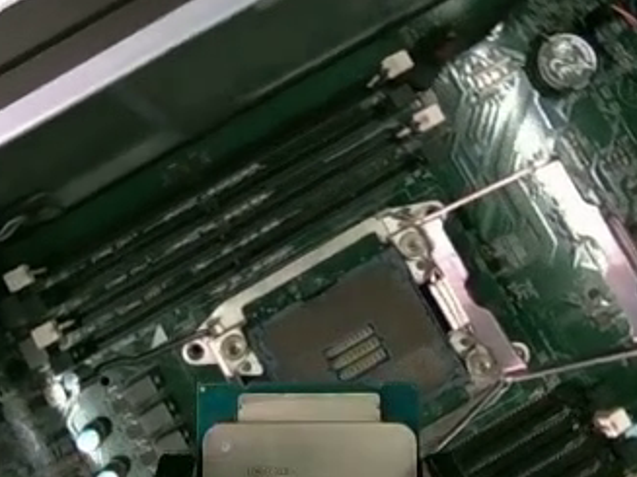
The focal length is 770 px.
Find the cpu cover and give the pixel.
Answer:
(602, 248)

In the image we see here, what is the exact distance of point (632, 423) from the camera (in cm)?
25.4

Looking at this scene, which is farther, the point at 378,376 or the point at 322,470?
the point at 378,376

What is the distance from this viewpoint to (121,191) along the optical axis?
264 mm

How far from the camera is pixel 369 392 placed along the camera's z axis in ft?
0.520

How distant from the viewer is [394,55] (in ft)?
0.822

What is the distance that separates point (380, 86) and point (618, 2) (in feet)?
0.278

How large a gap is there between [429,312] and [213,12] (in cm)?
16.9

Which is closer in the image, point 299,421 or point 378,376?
point 299,421

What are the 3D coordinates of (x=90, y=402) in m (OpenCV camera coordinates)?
(-0.078, 0.056, 0.265)

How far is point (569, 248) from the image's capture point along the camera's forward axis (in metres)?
0.272

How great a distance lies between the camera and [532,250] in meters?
0.272

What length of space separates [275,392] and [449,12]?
0.550 ft

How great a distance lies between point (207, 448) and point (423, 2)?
174 millimetres

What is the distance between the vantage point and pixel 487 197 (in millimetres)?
270

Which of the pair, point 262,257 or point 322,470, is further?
point 262,257

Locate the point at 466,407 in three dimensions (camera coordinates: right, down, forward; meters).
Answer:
(0.050, 0.057, 0.269)

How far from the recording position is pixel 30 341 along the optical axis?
256 mm
